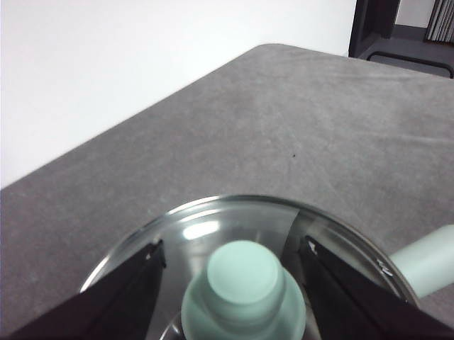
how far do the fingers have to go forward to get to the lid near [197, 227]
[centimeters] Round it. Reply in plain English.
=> In the pointing direction, the distance still to close between the jaws and the lid near [197, 227] is 7 cm.
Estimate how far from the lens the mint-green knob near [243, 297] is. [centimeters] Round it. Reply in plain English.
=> The range from the camera to the mint-green knob near [243, 297] is 11 cm.
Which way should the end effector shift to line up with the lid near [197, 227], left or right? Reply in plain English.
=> To bring the tool in line with the lid near [197, 227], nudge it left.
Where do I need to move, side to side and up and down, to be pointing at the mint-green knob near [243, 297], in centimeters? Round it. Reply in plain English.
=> The in-plane displacement between the gripper axis and the mint-green knob near [243, 297] amounts to 0 cm right and 1 cm down.
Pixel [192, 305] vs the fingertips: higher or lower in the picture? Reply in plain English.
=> In the picture, pixel [192, 305] appears lower than the fingertips.
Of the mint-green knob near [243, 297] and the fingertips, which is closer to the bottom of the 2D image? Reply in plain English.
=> The mint-green knob near [243, 297] is nearer the bottom of the 2D image than the fingertips.
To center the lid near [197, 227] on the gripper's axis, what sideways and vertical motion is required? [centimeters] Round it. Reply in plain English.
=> The sideways and vertical offset from the gripper's axis to the lid near [197, 227] is 2 cm left and 3 cm down.
